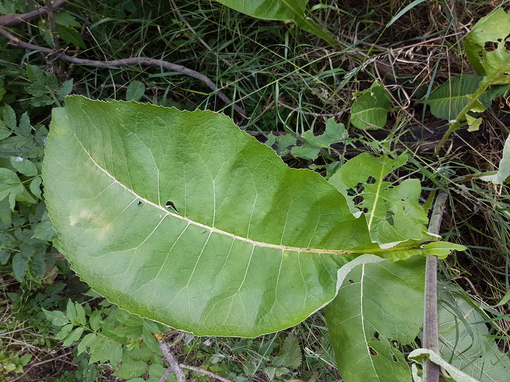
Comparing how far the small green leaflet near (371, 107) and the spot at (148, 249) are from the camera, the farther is the small green leaflet near (371, 107).
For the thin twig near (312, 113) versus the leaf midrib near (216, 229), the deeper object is the thin twig.
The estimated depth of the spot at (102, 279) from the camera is 367 mm.
